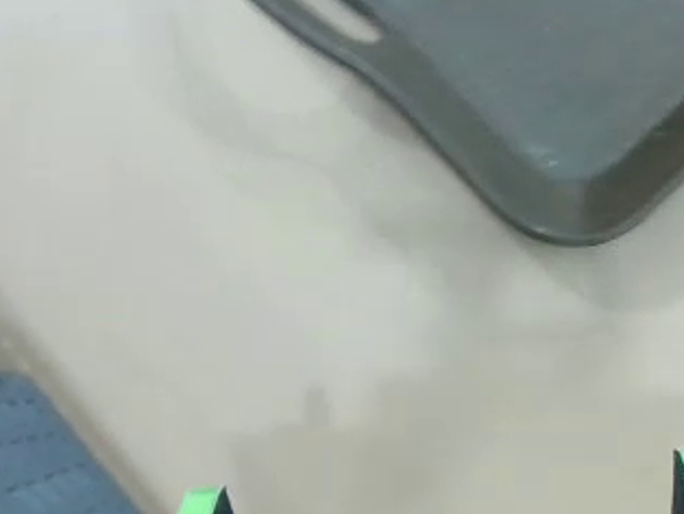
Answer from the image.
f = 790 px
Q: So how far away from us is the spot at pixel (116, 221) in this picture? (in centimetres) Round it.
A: 29 cm.
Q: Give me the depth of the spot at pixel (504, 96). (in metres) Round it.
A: 0.26 m.
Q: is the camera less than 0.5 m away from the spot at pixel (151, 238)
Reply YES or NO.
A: YES.
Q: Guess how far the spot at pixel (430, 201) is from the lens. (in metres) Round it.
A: 0.27 m.
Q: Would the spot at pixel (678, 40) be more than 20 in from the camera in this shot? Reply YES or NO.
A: NO.
